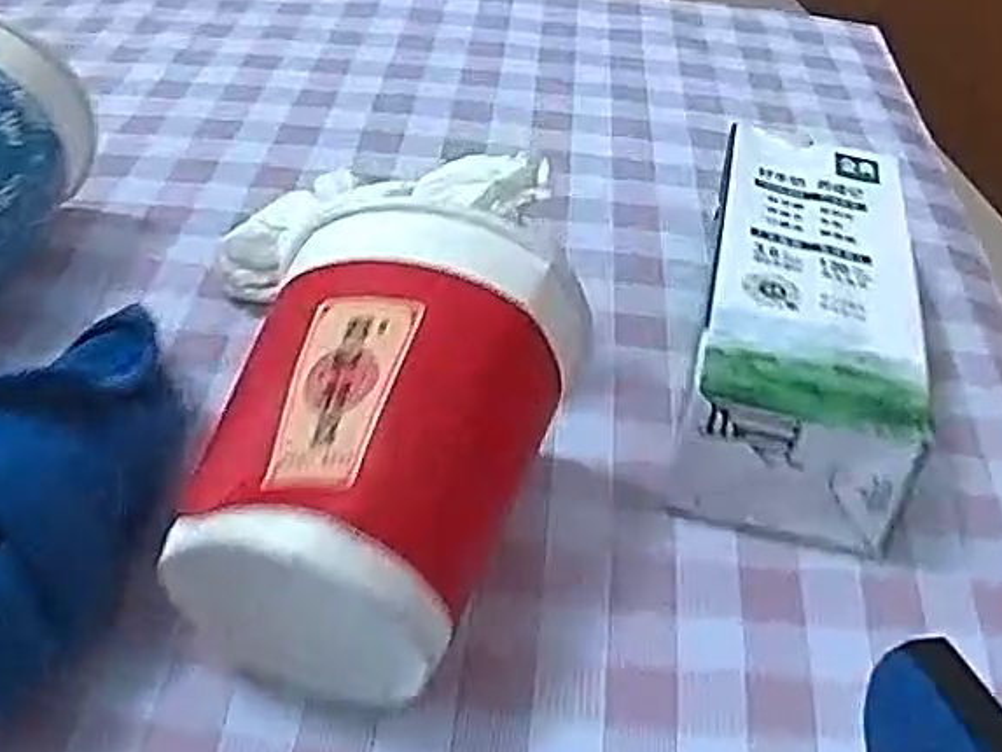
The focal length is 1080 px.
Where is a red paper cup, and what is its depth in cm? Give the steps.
Pixel: (408, 371)
Endpoints: (264, 678), (482, 214)
Size in the image = sqrt((482 - 264)^2 + (678 - 214)^2) = 513 px
Physical size: about 9.7 cm
Depth = focal length * physical size / size in the image = 1080 * 9.7 / 513 = 20.4 cm
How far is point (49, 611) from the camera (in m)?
0.182
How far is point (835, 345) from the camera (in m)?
0.222
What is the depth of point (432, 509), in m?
0.176
